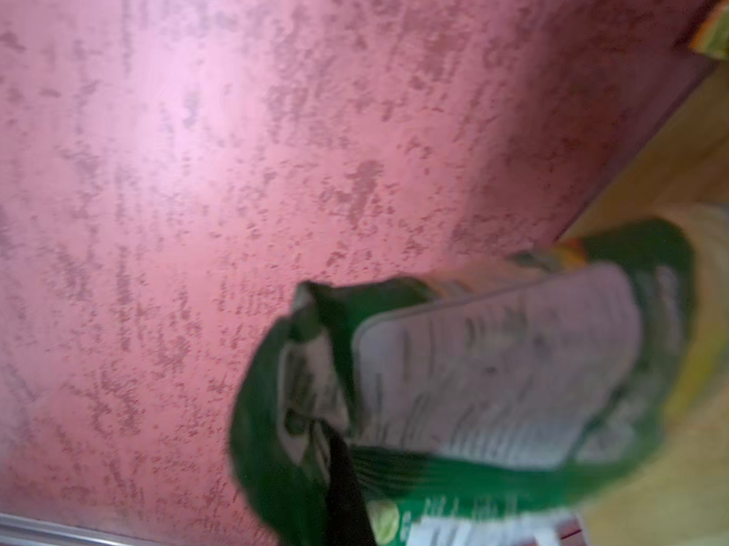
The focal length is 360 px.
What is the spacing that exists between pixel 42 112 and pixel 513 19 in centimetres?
24.4

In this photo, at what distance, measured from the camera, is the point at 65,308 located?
0.27 metres

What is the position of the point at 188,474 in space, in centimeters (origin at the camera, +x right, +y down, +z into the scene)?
(-23.4, 24.9, 46.1)

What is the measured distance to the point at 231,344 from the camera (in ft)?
0.98

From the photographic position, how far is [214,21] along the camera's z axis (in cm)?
15.7

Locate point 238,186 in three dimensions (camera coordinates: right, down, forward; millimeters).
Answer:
(-77, -49, 209)

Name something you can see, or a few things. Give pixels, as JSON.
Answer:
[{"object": "green packet", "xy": [481, 378]}]

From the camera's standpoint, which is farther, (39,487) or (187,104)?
(39,487)

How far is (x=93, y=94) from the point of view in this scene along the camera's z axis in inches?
6.76

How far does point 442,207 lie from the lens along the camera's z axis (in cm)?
22.5

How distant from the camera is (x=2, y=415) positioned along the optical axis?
0.37 meters

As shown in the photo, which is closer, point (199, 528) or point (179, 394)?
point (179, 394)

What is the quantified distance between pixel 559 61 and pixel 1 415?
59.0 centimetres

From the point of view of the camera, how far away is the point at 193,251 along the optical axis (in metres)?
0.24

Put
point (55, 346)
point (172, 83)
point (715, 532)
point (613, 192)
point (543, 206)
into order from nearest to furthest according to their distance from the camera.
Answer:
1. point (715, 532)
2. point (172, 83)
3. point (613, 192)
4. point (543, 206)
5. point (55, 346)

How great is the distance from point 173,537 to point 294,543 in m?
0.81

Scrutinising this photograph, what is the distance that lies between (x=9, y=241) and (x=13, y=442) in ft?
1.14

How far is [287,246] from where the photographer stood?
0.24 metres
